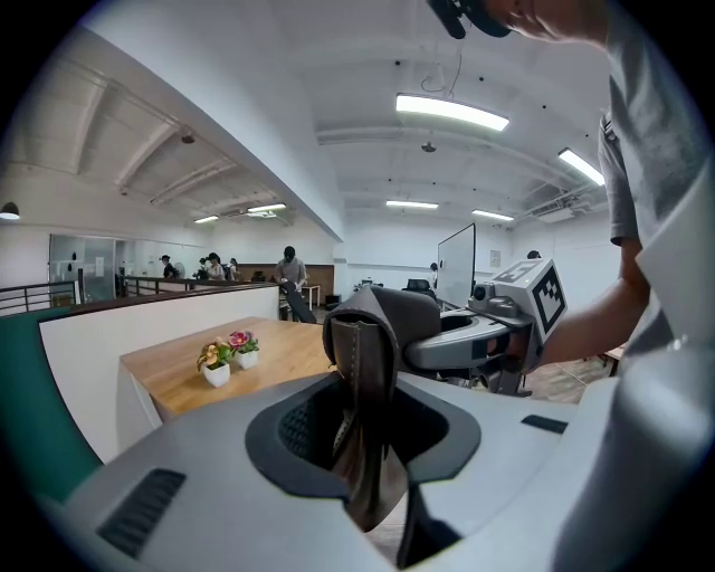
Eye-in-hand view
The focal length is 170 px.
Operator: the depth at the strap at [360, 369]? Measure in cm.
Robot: It's roughly 8 centimetres from the lens.
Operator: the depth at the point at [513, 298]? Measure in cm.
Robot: It's roughly 14 centimetres from the lens.
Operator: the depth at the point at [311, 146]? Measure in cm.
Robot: It's roughly 216 centimetres from the lens.
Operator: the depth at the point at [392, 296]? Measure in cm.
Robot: It's roughly 15 centimetres from the lens.
